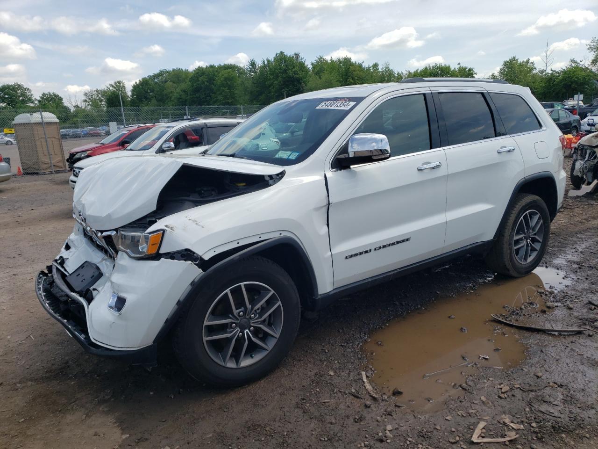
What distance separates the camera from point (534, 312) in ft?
13.5

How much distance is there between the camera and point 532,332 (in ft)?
12.4

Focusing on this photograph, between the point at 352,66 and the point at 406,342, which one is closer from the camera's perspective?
the point at 406,342

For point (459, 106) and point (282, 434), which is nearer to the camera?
point (282, 434)

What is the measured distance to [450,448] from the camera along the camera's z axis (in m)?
2.49

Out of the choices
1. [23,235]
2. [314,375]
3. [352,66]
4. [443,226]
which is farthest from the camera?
[352,66]

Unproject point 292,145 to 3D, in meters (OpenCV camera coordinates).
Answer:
(-0.05, -0.61, 3.58)

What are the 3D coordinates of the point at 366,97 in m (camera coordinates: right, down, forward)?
(0.53, -0.99, 3.64)

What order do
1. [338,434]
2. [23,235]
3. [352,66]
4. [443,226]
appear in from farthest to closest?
1. [352,66]
2. [23,235]
3. [443,226]
4. [338,434]

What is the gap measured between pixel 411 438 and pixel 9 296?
14.6 feet

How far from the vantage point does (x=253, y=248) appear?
2.90m

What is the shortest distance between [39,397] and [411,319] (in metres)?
2.92

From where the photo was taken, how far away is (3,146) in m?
26.1

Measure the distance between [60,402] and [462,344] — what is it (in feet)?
9.57

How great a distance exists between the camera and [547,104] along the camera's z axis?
1076 inches

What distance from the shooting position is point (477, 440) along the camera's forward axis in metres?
2.54

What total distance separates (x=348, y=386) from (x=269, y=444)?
0.72 metres

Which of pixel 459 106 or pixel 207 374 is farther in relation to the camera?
pixel 459 106

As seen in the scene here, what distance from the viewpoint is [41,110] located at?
56.7 feet

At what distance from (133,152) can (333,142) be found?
7.41 meters

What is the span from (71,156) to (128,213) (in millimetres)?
12727

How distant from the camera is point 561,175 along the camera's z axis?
490cm

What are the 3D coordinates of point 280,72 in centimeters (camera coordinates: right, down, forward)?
(-215, -1767, 5428)
